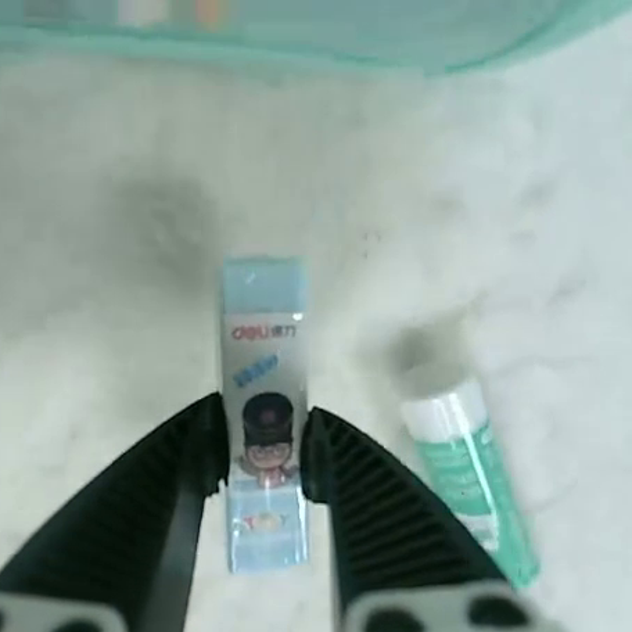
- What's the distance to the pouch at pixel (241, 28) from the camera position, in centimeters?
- 14.5 cm.
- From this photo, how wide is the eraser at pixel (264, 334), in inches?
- 0.7 in.
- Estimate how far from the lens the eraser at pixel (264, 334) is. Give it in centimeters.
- 13.0 cm.
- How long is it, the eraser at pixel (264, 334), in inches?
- 2.7 in.
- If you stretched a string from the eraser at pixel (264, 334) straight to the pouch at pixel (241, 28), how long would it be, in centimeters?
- 7.2 cm.
